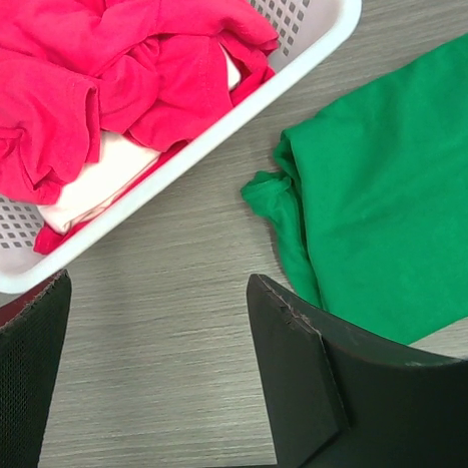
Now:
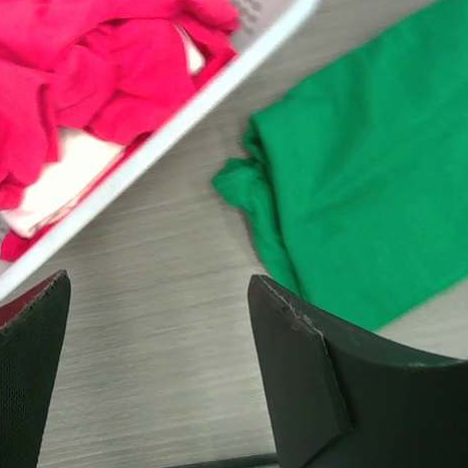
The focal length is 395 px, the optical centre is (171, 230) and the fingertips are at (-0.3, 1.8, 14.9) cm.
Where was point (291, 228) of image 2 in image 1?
[316, 241]
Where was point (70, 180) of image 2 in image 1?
[106, 181]
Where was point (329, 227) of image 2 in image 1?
[354, 243]
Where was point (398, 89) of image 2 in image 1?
[429, 113]
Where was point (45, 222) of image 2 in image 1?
[79, 220]
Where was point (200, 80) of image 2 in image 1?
[237, 95]
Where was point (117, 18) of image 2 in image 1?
[164, 33]
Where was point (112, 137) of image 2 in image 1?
[150, 143]
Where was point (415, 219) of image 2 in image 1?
[440, 241]
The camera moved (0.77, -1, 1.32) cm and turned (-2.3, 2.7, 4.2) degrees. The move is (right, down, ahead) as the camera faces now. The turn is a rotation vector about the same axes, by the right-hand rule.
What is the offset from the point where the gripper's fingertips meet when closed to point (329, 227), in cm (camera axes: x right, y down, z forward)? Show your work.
In image 1: (354, 243)
Lens distortion: small
Corrected for the turn = (354, 243) rotated by (2.3, -2.7, -4.2) degrees = (332, 215)
Parallax in y = 215 - 227 = -12 px
Pixels from centre = 215 - 230 = -15 px
Depth = (focal length × move down - pixels from centre × move ahead) / parallax = (395 × (-1) - (-15) × 1.32) / (-12) = (-395 - (-19.8)) / (-12) = -375.2 / (-12) = 31.3 cm
Right of the camera = (x - centre x) × depth / focal length = (329 - 171) × 31.3 / 395 = 12.5 cm
Down from the camera = (y - centre y) × depth / focal length = (227 - 230) × 31.3 / 395 = -0.2 cm
From the fingertips = (right, down, depth) - fingertips = (12.5, -0.2, 31.3) - (-0.3, 1.8, 14.9) = (12.8, -2.0, 16.4) cm
If I closed now, would that point be between the fingertips? no
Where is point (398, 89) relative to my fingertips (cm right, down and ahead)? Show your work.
In image 1: (429, 113)
Lens distortion: small
Corrected for the turn = (429, 113) rotated by (2.3, -2.7, -4.2) degrees = (397, 81)
Parallax in y = 81 - 89 = -8 px, too small to triangulate
Estimated depth ≈ 29.8 cm
Right of the camera ≈ 17.4 cm
Down from the camera ≈ -10.8 cm
From the fingertips = (right, down, depth) - fingertips = (17.4, -10.8, 29.8) - (-0.3, 1.8, 14.9) = (17.7, -12.6, 14.9) cm
If I closed now, would that point be between the fingertips? no
